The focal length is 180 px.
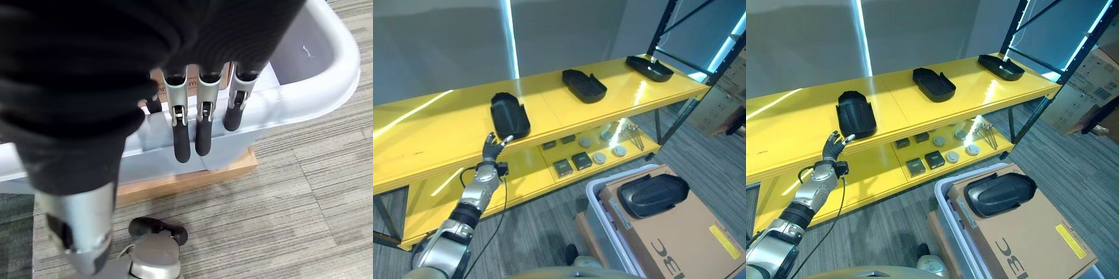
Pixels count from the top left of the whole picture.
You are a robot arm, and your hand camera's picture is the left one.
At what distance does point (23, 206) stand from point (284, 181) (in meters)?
0.83

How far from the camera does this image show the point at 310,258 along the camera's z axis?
0.49 metres

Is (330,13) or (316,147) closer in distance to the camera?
(330,13)

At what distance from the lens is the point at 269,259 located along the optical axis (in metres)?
0.50

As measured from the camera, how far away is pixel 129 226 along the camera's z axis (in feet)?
1.83

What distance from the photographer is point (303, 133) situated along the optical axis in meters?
0.59

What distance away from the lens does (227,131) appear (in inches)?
6.88

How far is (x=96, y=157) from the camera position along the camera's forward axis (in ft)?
0.20

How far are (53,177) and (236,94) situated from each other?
0.354 feet

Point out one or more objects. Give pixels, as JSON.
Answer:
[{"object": "box wall", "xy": [326, 75]}]

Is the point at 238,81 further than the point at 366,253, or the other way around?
the point at 366,253

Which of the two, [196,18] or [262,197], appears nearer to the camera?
[196,18]

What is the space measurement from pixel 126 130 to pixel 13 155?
0.20 metres

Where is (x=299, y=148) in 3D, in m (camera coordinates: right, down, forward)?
(0.377, -0.004, 0.577)

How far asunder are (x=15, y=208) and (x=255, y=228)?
0.76 m

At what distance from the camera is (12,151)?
0.629ft

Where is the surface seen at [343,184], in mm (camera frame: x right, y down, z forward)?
(473, 101, 531)

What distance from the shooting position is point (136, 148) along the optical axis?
0.16 metres
